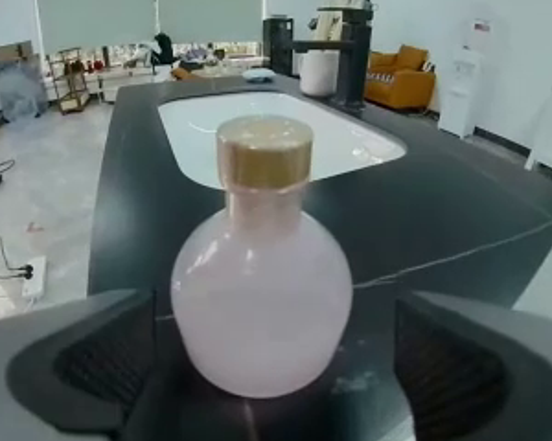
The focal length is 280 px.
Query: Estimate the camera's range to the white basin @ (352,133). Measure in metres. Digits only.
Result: 0.39
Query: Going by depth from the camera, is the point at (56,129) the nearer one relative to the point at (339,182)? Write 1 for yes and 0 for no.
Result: 0
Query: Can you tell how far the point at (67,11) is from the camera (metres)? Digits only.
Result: 2.47
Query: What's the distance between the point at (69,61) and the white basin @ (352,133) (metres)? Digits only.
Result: 4.27
